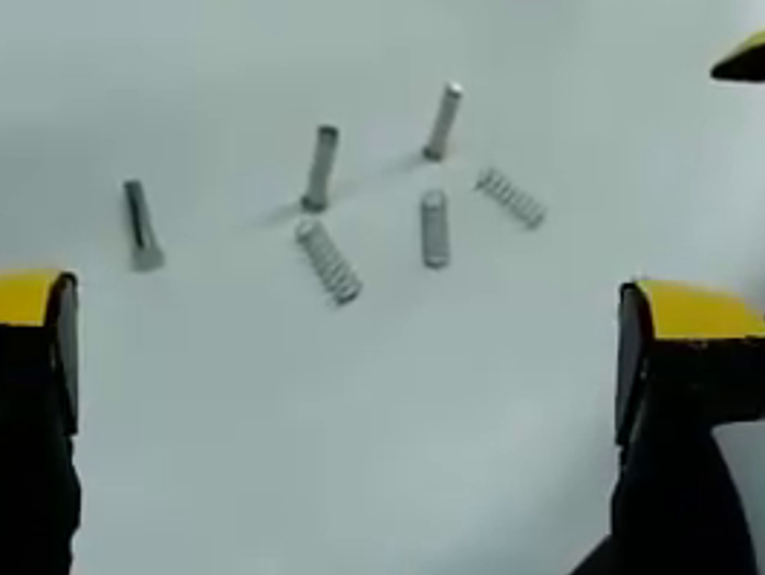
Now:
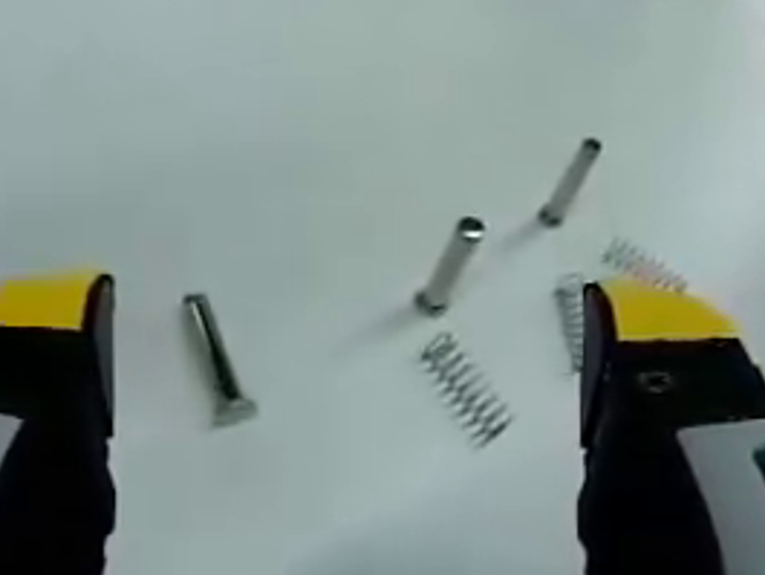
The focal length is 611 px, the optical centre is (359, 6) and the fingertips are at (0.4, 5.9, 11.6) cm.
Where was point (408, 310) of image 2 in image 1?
[295, 208]
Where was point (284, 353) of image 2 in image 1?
[198, 231]
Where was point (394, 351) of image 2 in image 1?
[280, 236]
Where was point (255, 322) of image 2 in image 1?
[176, 207]
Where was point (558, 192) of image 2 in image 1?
[435, 132]
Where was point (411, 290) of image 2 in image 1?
[299, 195]
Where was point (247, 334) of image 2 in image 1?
[169, 214]
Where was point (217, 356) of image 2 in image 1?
[136, 214]
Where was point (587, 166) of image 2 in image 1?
[453, 111]
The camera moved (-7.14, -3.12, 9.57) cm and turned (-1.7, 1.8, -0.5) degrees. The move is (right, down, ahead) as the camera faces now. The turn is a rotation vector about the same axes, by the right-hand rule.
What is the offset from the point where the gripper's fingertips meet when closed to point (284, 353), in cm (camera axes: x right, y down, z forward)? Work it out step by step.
Same point in image 1: (198, 231)
Lens distortion: too large to triangulate
Depth by eye ≈ 22.7 cm
Right of the camera ≈ -3.2 cm
Down from the camera ≈ 14.6 cm
From the fingertips = (right, down, depth) − fingertips = (-3.2, 14.6, 22.7) − (0.4, 5.9, 11.6) = (-3.6, 8.7, 11.1) cm
Between the fingers? no
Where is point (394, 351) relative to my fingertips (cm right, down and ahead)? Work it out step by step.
Same point in image 1: (280, 236)
Lens distortion: too large to triangulate
Depth by eye ≈ 23.7 cm
Right of the camera ≈ 1.5 cm
Down from the camera ≈ 15.1 cm
From the fingertips = (right, down, depth) − fingertips = (1.5, 15.1, 23.7) − (0.4, 5.9, 11.6) = (1.1, 9.2, 12.1) cm
Between the fingers? no
